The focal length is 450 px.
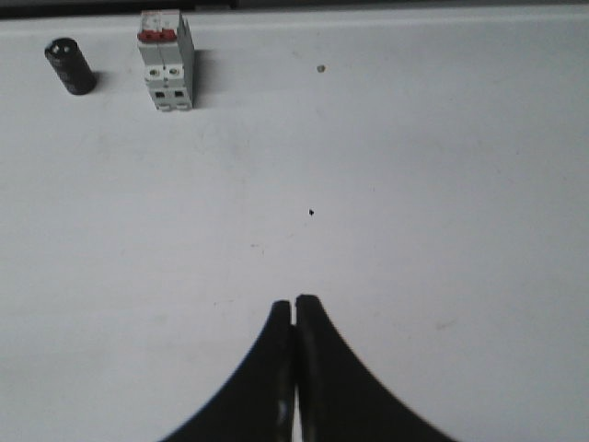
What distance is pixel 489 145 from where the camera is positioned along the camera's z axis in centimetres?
43.1

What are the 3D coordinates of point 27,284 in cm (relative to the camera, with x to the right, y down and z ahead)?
(-21.0, 5.9, 36.4)

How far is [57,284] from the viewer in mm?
364

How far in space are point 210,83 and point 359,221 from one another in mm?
213

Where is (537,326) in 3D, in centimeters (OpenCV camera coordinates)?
(18.7, 8.9, 34.9)

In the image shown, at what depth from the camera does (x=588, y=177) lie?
0.415 metres

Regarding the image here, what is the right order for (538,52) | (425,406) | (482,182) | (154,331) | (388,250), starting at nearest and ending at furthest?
1. (425,406)
2. (154,331)
3. (388,250)
4. (482,182)
5. (538,52)

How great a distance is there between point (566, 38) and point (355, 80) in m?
0.243

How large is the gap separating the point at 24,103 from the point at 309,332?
1.525 feet

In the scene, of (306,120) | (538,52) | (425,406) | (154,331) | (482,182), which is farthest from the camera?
(538,52)

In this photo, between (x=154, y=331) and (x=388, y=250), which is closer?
(x=154, y=331)

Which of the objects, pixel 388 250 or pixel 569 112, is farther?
pixel 569 112

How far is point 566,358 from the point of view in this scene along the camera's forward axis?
13.30 inches

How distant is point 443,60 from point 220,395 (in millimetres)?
483

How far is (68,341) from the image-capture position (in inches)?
13.50

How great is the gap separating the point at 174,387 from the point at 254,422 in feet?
0.954

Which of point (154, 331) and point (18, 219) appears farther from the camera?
point (18, 219)

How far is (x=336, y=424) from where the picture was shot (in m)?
0.064

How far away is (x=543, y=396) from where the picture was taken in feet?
1.066

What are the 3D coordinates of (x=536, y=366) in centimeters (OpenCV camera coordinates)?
(17.9, 11.5, 33.5)

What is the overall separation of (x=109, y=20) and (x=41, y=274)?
0.967 ft

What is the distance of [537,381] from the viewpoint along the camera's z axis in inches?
12.99

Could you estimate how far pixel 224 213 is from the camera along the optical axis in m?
0.396
